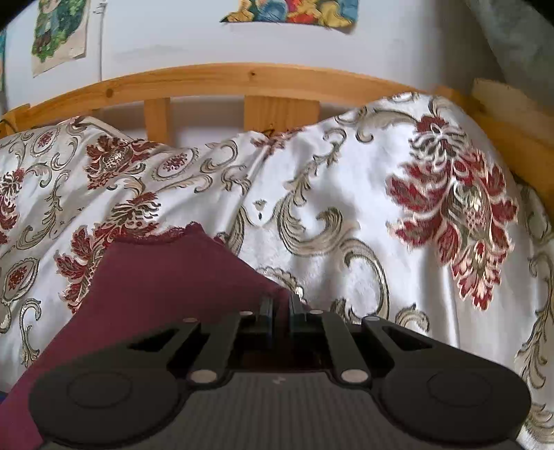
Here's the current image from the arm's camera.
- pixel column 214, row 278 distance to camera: 0.158 metres
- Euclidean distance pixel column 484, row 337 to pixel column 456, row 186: 0.128 metres
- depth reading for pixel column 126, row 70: 0.381 metres
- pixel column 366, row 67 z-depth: 0.360 metres
